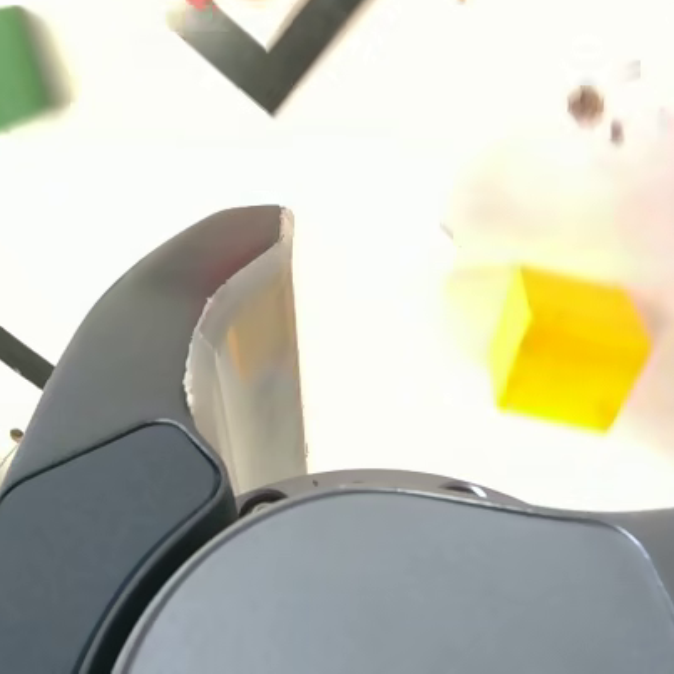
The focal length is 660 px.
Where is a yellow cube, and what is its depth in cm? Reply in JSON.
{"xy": [569, 348], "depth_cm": 21.8}
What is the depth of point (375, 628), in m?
0.050
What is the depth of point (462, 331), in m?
0.268
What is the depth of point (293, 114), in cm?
24.1
